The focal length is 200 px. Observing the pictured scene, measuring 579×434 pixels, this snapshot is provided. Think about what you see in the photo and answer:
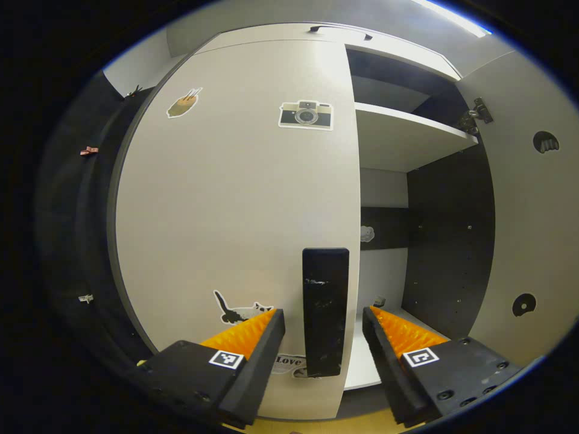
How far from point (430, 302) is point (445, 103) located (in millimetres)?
509

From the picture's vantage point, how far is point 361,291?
0.452 m

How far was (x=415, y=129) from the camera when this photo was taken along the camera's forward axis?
213 millimetres

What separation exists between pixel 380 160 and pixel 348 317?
37.7cm

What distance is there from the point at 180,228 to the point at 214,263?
4.5 centimetres

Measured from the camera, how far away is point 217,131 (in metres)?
0.154

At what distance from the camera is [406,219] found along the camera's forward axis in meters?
0.451

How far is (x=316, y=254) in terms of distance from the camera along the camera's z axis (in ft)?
0.374

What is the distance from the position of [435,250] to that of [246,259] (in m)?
0.396

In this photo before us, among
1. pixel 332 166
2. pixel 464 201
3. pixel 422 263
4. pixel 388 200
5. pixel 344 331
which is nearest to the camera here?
pixel 344 331

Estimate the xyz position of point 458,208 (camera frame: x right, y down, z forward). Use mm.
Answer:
(309, -19, 255)

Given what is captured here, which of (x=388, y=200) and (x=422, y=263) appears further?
(x=388, y=200)

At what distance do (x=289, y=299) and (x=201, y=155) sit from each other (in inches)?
6.24

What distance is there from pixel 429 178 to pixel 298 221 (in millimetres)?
380

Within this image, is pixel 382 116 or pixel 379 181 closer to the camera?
pixel 382 116

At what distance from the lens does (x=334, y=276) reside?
0.112m

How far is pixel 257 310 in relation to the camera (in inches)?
5.73

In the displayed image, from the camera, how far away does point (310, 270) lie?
0.371 ft

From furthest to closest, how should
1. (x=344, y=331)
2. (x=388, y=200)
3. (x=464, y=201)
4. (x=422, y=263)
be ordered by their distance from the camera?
(x=388, y=200) > (x=422, y=263) > (x=464, y=201) > (x=344, y=331)

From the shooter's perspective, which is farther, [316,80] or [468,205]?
[468,205]

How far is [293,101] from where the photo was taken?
6.09 inches

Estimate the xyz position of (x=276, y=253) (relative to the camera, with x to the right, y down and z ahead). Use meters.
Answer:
(-0.011, 0.032, 0.147)

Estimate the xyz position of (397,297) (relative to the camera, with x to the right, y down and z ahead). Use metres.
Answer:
(0.299, 0.266, 0.445)
